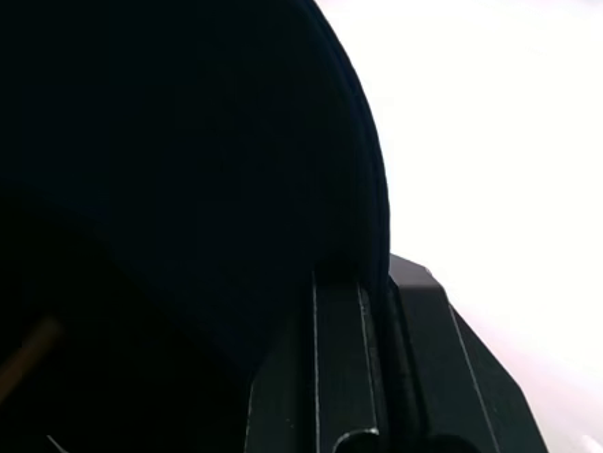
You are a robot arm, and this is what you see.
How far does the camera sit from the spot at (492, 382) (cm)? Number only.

6.9

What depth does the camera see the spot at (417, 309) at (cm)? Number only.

7.4

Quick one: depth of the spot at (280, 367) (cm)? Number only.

6.9

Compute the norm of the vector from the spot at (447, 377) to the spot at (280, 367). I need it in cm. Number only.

2.1

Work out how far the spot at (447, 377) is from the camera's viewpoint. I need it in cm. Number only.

6.6

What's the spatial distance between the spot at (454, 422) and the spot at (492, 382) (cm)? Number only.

1.0

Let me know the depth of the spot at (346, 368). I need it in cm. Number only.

6.7

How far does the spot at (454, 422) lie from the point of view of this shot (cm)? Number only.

6.1

